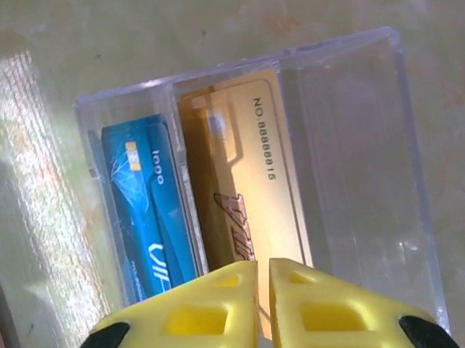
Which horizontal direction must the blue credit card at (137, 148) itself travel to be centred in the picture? Right.
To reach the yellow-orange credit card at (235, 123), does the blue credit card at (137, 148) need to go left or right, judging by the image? Right.
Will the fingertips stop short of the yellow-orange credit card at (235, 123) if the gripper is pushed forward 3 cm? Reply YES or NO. YES.
